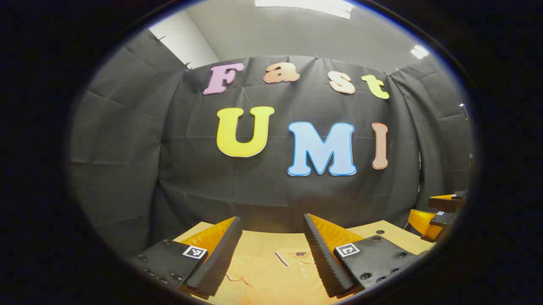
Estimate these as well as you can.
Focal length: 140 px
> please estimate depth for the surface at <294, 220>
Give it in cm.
66.8 cm
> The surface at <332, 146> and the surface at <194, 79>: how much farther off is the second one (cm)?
20.4 cm
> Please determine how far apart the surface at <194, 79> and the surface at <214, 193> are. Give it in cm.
112.2 cm
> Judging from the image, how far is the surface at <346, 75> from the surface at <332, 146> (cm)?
69.1 cm
